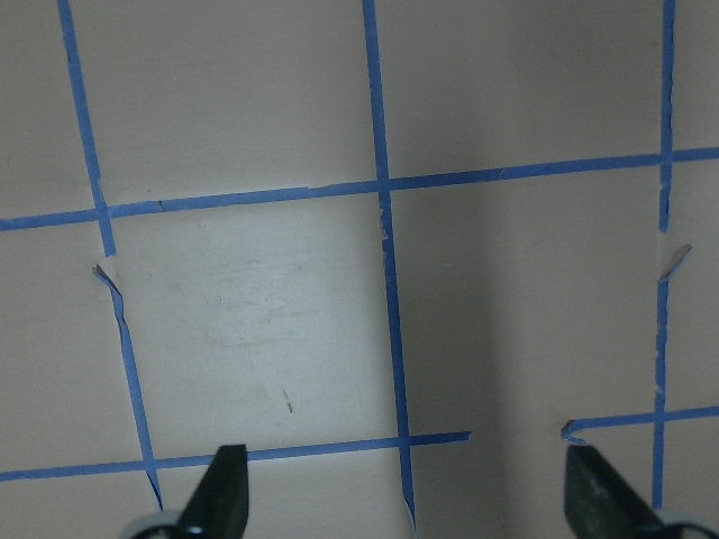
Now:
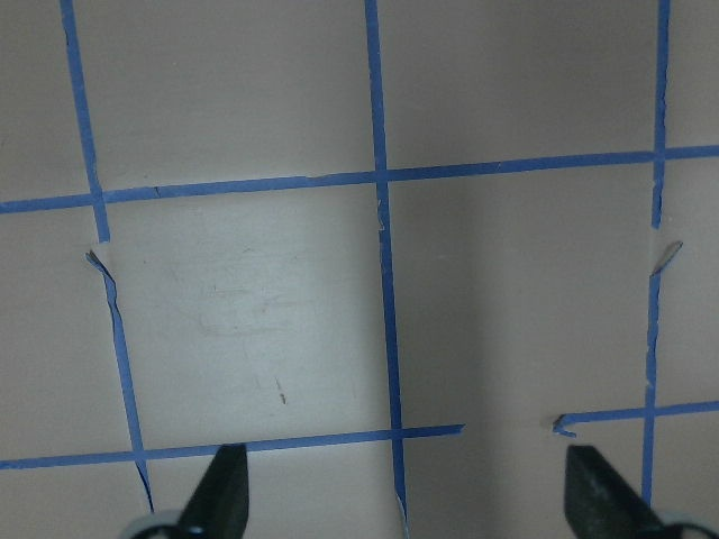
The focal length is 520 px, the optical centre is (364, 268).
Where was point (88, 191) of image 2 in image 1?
[92, 206]
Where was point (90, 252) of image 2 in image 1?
[96, 266]
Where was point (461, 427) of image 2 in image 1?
[468, 434]
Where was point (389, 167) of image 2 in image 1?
[391, 176]
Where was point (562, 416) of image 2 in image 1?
[570, 421]
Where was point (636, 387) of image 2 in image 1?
[645, 393]
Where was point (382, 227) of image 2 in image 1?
[385, 236]
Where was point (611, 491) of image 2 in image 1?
on the gripper
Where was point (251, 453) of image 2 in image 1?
[259, 461]
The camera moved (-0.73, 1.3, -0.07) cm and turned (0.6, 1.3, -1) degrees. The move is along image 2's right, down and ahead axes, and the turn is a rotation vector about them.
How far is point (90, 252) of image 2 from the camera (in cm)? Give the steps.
Match in image 1: (96, 266)
Lens distortion: small
Corrected for the turn = (96, 266) rotated by (-0.6, -1.3, 1) degrees = (81, 267)
Disparity in y = 267 − 252 = 15 px
Pixels from centre = 267 − 268 = -1 px
Depth = (focal length × move down − pixels from centre × move ahead) ÷ disparity = (520 × 1.3 − (-1) × (-0.07)) ÷ 15 = (676 − 0.07) ÷ 15 = 675.93 ÷ 15 = 45.1 cm
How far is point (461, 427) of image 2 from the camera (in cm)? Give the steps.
Match in image 1: (468, 434)
Lens distortion: small
Corrected for the turn = (468, 434) rotated by (-0.6, -1.3, 1) degrees = (453, 441)
Disparity in y = 441 − 427 = 14 px
Pixels from centre = 441 − 268 = 173 px
Depth = (focal length × move down − pixels from centre × move ahead) ÷ disparity = (520 × 1.3 − 173 × (-0.07)) ÷ 14 = (676 − (-12.11)) ÷ 14 = 688.11 ÷ 14 = 49.2 cm
